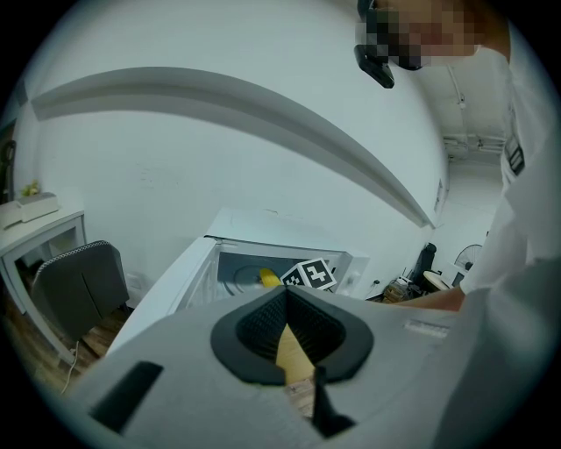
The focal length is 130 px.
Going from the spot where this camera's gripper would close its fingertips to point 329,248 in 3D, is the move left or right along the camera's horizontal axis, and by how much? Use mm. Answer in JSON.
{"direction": "right", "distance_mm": 115}

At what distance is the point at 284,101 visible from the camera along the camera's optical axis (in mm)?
451

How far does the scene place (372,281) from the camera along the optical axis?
1.412 m

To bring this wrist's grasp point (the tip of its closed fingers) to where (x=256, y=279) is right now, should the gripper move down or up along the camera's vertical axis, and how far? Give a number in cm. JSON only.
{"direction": "down", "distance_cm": 14.8}

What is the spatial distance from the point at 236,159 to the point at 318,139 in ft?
1.551

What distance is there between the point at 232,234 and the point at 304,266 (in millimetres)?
155

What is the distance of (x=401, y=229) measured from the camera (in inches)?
51.37

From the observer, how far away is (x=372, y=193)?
0.940 metres

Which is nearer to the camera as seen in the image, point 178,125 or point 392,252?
point 178,125

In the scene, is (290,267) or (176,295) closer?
(176,295)

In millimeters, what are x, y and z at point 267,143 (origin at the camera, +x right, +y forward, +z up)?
(-76, 599, 401)

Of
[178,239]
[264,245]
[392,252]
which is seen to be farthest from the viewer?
[392,252]

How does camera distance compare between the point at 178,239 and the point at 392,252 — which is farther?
the point at 392,252

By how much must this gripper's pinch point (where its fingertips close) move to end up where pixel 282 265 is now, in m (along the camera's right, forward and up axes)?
(-0.009, 0.462, -0.133)

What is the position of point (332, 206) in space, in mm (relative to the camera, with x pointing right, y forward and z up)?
(328, 837, 112)

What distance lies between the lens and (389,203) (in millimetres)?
1069

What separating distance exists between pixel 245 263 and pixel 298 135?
0.689 meters

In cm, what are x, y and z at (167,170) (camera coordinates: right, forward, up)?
(-54.0, 48.0, 24.9)

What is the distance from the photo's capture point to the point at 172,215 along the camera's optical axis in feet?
1.770

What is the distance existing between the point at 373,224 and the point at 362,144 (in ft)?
2.434

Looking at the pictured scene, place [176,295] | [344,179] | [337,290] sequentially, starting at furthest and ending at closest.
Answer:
[344,179], [337,290], [176,295]

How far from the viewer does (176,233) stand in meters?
0.568

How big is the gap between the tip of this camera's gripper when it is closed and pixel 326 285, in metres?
0.153

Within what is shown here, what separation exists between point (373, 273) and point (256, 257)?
1519 mm

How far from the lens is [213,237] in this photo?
0.225 metres

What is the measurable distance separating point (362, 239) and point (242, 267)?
3.399 ft

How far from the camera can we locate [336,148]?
724 millimetres
